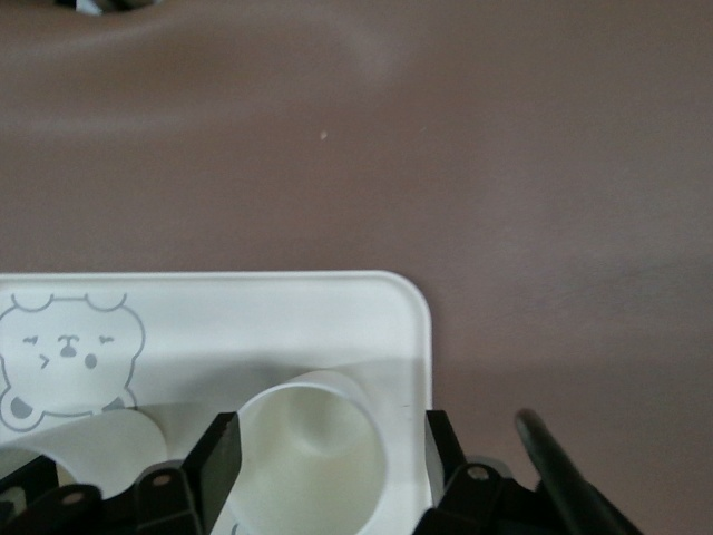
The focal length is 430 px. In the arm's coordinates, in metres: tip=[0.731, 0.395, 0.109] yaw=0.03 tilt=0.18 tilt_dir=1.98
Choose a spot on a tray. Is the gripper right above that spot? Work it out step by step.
Tray: pixel (182, 346)
Where the gripper would land: (352, 372)
Gap right in the picture: about -0.110 m
Gap up in the picture: about 0.017 m
Picture right, in the arm's axes = (cos(yaw), sin(yaw)) = (cos(0.03), sin(0.03)) = (1.000, 0.030)
Picture up, in the arm's axes = (-sin(yaw), cos(yaw)) = (-0.030, 1.000)
Move = gap right * picture right + gap up * picture up = -0.110 * (1.000, 0.030) + 0.017 * (-0.030, 1.000) = (-0.111, 0.014) m
Goal = tip + move = (0.731, 0.395) + (-0.111, 0.014) = (0.620, 0.409) m
Distance to move = sqrt((-0.111)^2 + 0.014^2) = 0.112 m
Lined up (within 0.02 m)? 0.112 >= 0.02, so no
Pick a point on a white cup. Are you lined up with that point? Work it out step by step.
White cup: pixel (281, 487)
Where the gripper would land: (352, 372)
Gap right in the picture: about -0.034 m
Gap up in the picture: about -0.050 m
Picture right, in the arm's axes = (cos(yaw), sin(yaw)) = (cos(0.03), sin(0.03)) = (1.000, 0.030)
Picture up, in the arm's axes = (-sin(yaw), cos(yaw)) = (-0.030, 1.000)
Move = gap right * picture right + gap up * picture up = -0.034 * (1.000, 0.030) + (-0.050) * (-0.030, 1.000) = (-0.033, -0.051) m
Goal = tip + move = (0.731, 0.395) + (-0.033, -0.051) = (0.698, 0.344) m
Distance to move = sqrt((-0.033)^2 + (-0.051)^2) = 0.061 m
Lined up (within 0.02 m)? 0.061 >= 0.02, so no
